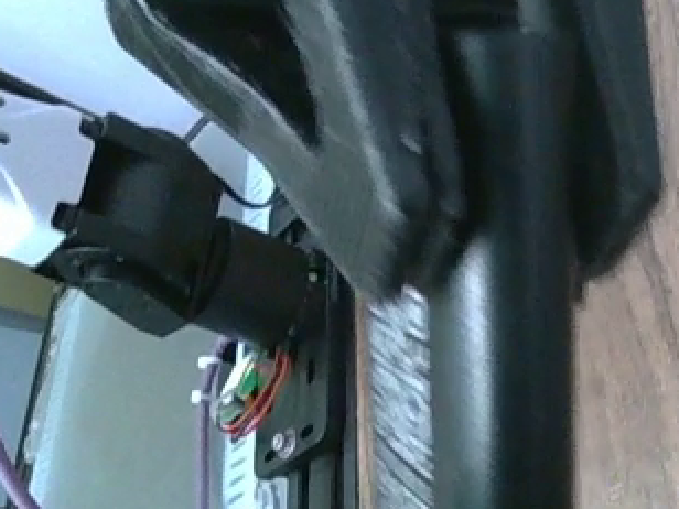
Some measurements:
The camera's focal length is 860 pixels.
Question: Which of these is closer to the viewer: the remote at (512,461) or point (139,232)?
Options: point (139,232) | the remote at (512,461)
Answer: the remote at (512,461)

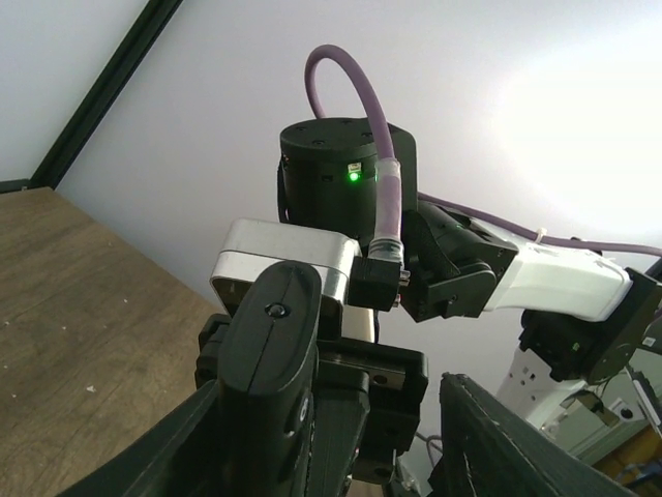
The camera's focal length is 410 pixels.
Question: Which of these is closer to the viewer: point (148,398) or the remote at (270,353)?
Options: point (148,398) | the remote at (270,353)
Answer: the remote at (270,353)

